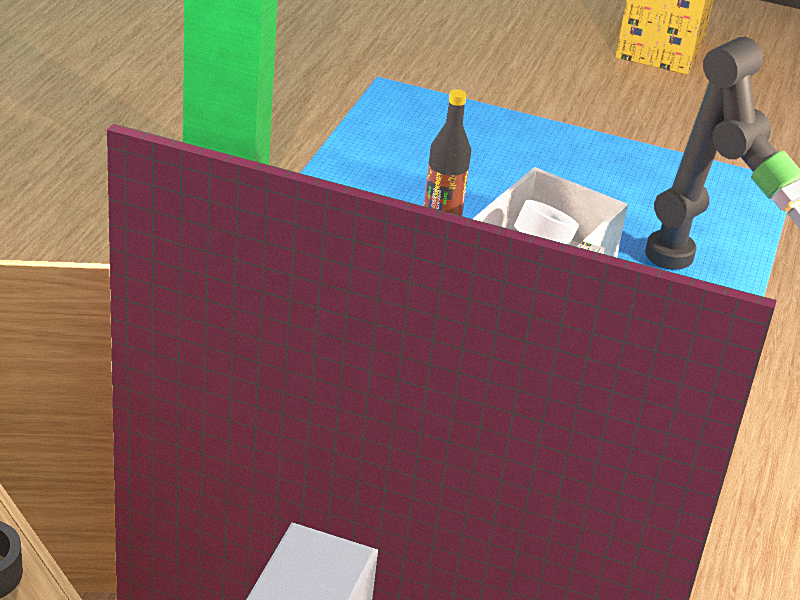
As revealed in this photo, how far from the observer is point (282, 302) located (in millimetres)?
2282

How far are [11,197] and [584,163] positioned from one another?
1.64 m

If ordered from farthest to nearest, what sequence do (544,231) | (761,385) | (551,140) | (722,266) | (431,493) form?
(761,385) > (551,140) > (722,266) > (544,231) > (431,493)

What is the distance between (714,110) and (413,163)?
2.239ft

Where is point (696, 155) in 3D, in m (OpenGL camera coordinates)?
(0.537, 0.262, -2.821)

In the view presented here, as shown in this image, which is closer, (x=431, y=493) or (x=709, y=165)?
(x=431, y=493)

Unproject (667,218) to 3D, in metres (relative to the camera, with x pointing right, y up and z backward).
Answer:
(0.500, 0.152, -2.909)

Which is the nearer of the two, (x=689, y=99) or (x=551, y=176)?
(x=551, y=176)

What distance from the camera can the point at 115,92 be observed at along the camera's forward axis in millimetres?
4587

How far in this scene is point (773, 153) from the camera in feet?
8.97

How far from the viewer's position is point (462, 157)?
2.85 m

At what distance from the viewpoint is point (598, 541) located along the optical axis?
233.1cm

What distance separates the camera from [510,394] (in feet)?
7.33

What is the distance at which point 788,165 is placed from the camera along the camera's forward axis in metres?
2.72

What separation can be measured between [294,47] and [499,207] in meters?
2.20

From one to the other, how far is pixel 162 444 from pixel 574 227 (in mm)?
837

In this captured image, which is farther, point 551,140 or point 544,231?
point 551,140

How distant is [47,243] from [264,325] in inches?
69.80

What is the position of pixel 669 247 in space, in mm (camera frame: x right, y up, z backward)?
(511, 99, -2951)

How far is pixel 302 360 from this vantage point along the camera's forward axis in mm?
2330

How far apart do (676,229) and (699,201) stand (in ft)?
0.23

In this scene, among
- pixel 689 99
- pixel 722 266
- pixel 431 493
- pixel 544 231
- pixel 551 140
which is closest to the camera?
pixel 431 493

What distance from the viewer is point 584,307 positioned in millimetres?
2110
